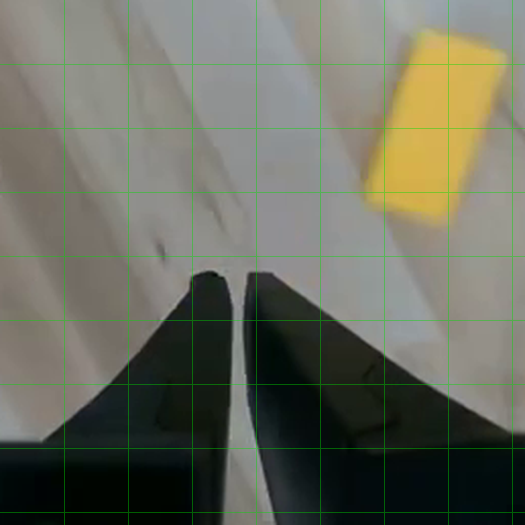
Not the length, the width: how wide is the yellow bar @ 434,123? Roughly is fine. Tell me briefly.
31 mm, roughly.
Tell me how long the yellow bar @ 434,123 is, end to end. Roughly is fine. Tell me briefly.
It measures roughly 62 mm.
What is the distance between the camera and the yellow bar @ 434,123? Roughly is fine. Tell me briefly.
It's about 219 mm away.
